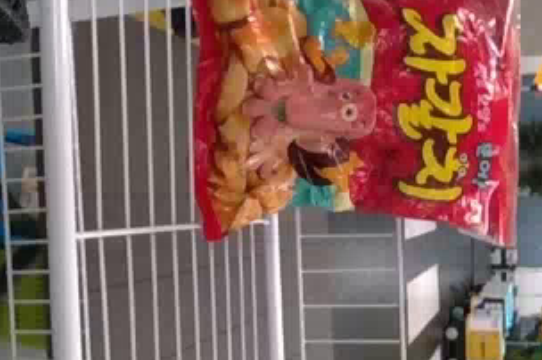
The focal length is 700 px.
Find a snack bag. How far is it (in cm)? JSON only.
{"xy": [364, 104], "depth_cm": 41.8}
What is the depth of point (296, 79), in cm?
41.8
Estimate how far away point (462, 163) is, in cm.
44.4
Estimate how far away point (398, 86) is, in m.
0.43
